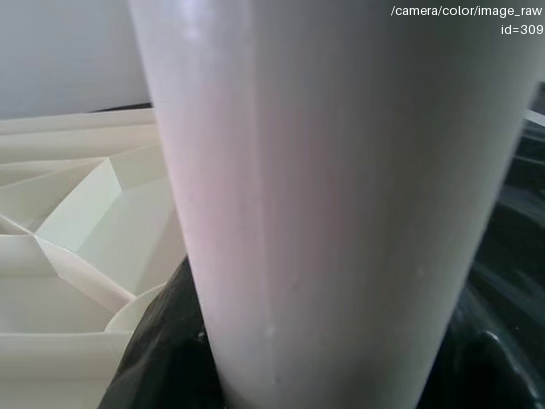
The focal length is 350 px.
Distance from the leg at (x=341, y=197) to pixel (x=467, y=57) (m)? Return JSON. {"result_m": 0.024}
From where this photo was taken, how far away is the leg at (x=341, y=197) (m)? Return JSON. {"result_m": 0.049}
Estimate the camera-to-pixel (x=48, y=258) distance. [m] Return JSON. {"result_m": 0.230}
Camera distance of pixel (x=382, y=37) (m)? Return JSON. {"result_m": 0.041}
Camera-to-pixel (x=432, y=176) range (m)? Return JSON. {"result_m": 0.049}
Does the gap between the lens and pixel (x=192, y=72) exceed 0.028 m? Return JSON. {"result": true}
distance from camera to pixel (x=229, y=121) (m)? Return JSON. {"result_m": 0.047}
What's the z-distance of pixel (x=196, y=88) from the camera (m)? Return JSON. {"result_m": 0.047}
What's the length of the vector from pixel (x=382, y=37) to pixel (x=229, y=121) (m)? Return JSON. {"result_m": 0.022}
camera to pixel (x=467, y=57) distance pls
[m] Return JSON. {"result_m": 0.043}
